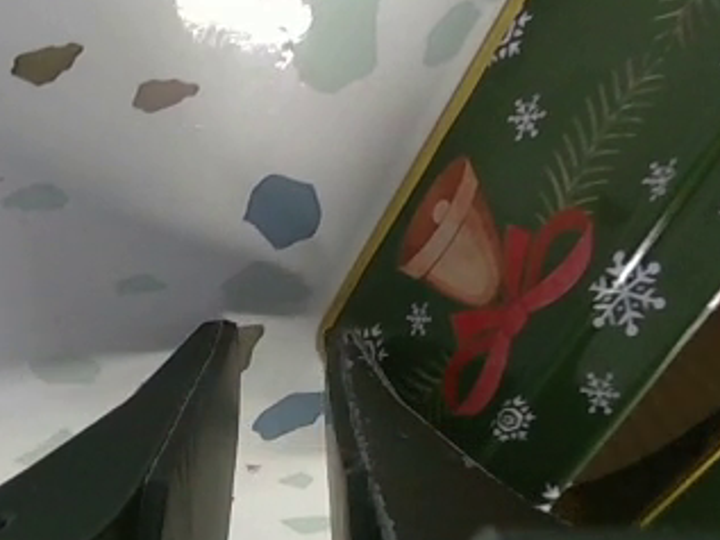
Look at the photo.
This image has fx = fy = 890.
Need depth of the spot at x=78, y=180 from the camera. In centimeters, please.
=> 12.2 centimeters.
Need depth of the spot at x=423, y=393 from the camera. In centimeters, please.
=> 14.0 centimeters.
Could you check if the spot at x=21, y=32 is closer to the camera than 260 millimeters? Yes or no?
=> Yes.
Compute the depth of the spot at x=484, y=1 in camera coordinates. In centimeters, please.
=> 13.1 centimeters.
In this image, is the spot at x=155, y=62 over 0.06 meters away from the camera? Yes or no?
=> Yes.
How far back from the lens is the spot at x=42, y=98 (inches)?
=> 4.4 inches.
